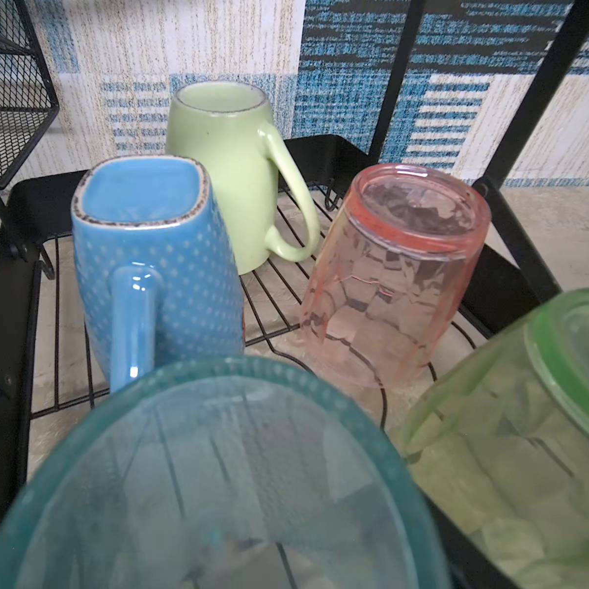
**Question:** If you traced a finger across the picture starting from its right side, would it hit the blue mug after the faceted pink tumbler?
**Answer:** Yes.

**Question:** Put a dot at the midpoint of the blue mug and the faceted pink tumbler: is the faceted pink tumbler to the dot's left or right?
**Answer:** Right.

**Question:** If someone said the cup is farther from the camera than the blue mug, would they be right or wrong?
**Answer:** Right.

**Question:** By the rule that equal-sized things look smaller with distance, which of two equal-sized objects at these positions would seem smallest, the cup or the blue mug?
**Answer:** The cup.

